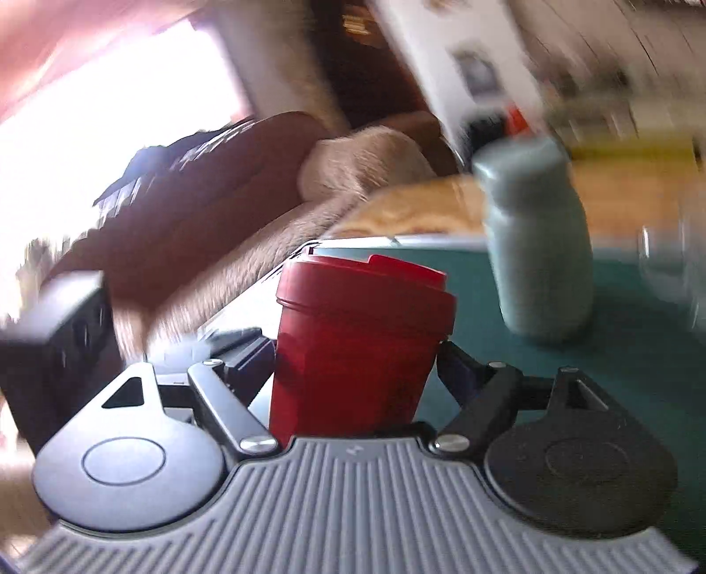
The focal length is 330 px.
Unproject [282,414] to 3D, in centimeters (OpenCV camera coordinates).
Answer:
(-2.9, 5.2, 11.4)

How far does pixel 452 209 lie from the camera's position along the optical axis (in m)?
0.485

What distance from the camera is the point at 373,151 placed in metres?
1.184

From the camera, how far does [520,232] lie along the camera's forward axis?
7.31 inches

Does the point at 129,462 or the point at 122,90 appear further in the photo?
the point at 122,90

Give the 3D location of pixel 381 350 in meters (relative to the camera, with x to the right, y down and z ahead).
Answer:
(0.008, 0.024, 0.107)

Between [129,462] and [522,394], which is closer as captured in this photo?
[129,462]

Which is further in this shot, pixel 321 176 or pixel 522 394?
pixel 321 176

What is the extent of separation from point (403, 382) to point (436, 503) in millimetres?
70

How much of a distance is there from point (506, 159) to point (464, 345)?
14.7 cm

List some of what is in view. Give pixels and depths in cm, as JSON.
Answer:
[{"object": "matte grey-green bottle", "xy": [538, 247], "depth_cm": 18.2}, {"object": "green table", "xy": [631, 353], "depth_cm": 16.1}]

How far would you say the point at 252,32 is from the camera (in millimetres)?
1842

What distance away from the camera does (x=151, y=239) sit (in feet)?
4.009

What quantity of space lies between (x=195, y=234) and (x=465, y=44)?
1.823 metres

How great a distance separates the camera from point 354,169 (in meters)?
1.226

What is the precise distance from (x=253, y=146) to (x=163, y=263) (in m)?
0.729

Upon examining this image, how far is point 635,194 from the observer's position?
28.3cm

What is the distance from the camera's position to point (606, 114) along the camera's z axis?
1089 millimetres
